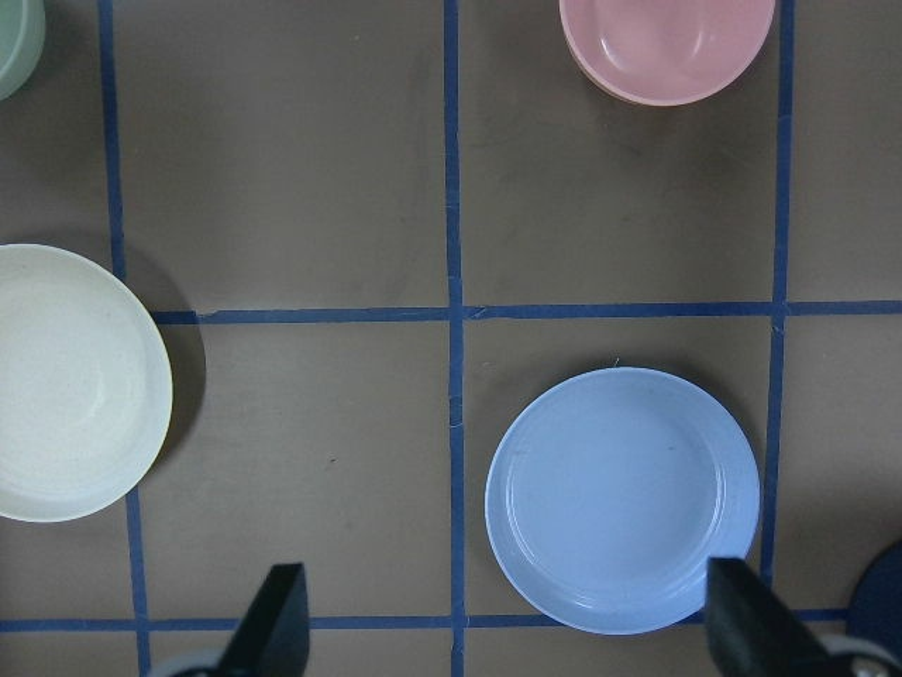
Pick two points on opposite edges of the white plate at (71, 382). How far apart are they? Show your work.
Physical size ≈ 18.7 cm
Opposite edges: (86, 258), (86, 515)
Size in the image = 515 - 258 = 257 px
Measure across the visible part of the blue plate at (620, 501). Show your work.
Physical size ≈ 20.3 cm
Opposite edges: (530, 604), (710, 395)
Size in the image = √((710 - 530)² + (604 - 395)²) = 276 px
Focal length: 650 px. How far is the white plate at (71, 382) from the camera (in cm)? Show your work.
Depth = focal length · physical size / size in the image = 650 · 18.7 / 257 = 47.3 cm
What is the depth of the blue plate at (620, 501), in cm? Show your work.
Depth = focal length · physical size / size in the image = 650 · 20.3 / 276 = 47.8 cm
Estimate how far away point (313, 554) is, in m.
0.501
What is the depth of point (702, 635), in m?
0.510
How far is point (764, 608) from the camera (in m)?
0.123
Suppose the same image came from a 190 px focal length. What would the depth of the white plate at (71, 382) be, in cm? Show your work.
Depth = focal length · physical size / size in the image = 190 · 18.7 / 257 = 13.8 cm
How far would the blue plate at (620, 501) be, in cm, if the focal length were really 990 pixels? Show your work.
Depth = focal length · physical size / size in the image = 990 · 20.3 / 276 = 72.8 cm
